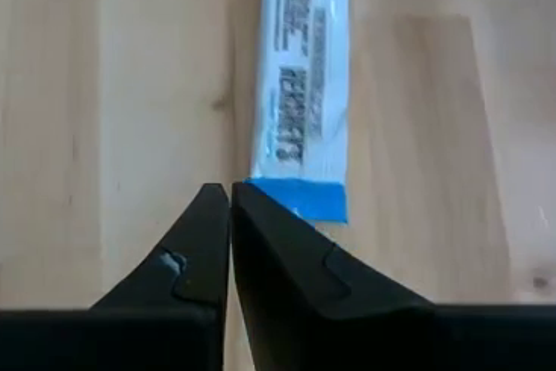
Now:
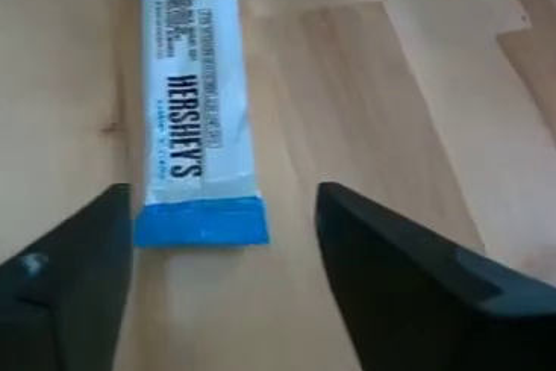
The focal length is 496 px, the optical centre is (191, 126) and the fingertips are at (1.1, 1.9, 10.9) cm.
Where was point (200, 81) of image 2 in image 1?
[309, 76]
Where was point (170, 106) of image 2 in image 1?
[281, 96]
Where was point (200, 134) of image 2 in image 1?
[304, 125]
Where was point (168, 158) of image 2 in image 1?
[275, 141]
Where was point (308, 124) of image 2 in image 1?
[389, 126]
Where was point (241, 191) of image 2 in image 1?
[330, 178]
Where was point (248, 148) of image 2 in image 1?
[344, 144]
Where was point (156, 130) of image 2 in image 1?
[267, 116]
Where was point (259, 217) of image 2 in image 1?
[342, 201]
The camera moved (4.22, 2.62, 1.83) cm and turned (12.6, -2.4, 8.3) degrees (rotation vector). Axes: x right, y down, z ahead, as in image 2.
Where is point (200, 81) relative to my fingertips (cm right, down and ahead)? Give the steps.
Same point in image 1: (309, 76)
Lens distortion: small
Without the rotation = (309, 76) rotated by (-12.6, 2.4, -8.3) degrees = (330, 167)
Parallax in x = 330 − 200 = 130 px
Pixels from centre = 330 − 191 = 139 px
Depth = (focal length × move right − pixels from centre × move ahead) ÷ parallax = (496 × 4.22 − 139 × 1.83) ÷ 130 = (2093.12 − 254.37) ÷ 130 = 1838.75 ÷ 130 = 14.1 cm
Right of the camera = (x − centre x) × depth ÷ focal length = (200 − 191) × 14.1 ÷ 496 = 0.3 cm
Down from the camera = (y − centre y) × depth ÷ focal length = (81 − 126) × 14.1 ÷ 496 = -1.3 cm
From the fingertips = (right, down, depth) − fingertips = (0.3, -1.3, 14.1) − (1.1, 1.9, 10.9) = (-0.8, -3.2, 3.2) cm
If I closed now, would that point be between the fingertips? no
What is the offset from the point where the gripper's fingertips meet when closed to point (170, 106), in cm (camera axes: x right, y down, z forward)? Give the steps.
Same point in image 1: (281, 96)
Lens distortion: small
Without the rotation = (281, 96) rotated by (-12.6, 2.4, -8.3) degrees = (306, 191)
Parallax in x = 306 − 170 = 136 px
Pixels from centre = 306 − 191 = 115 px
Depth = (focal length × move right − pixels from centre × move ahead) ÷ parallax = (496 × 4.22 − 115 × 1.83) ÷ 136 = (2093.12 − 210.45) ÷ 136 = 1882.67 ÷ 136 = 13.8 cm
Right of the camera = (x − centre x) × depth ÷ focal length = (170 − 191) × 13.8 ÷ 496 = -0.6 cm
Down from the camera = (y − centre y) × depth ÷ focal length = (106 − 126) × 13.8 ÷ 496 = -0.6 cm
From the fingertips = (right, down, depth) − fingertips = (-0.6, -0.6, 13.8) − (1.1, 1.9, 10.9) = (-1.7, -2.5, 2.9) cm
If I closed now, would that point be between the fingertips? no
